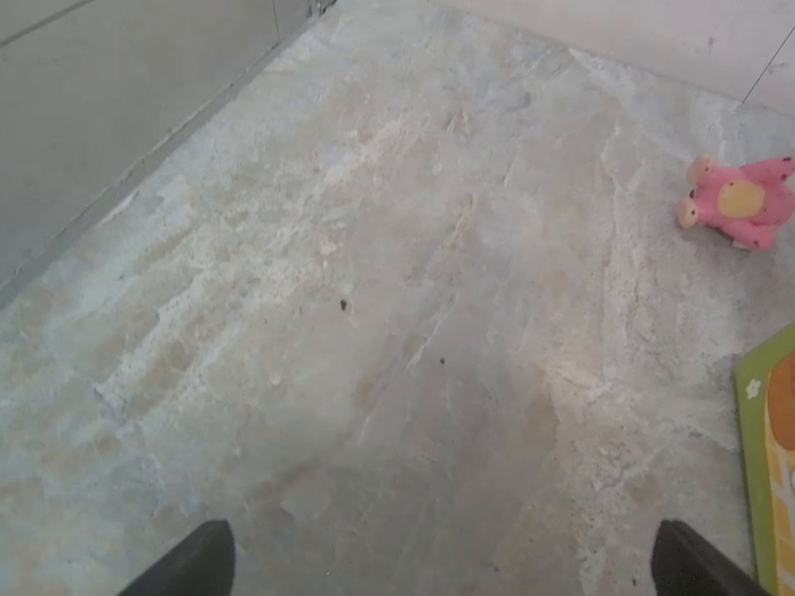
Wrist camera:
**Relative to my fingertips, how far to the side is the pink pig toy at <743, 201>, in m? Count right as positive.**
0.164

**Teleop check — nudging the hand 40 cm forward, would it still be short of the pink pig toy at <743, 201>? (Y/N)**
N

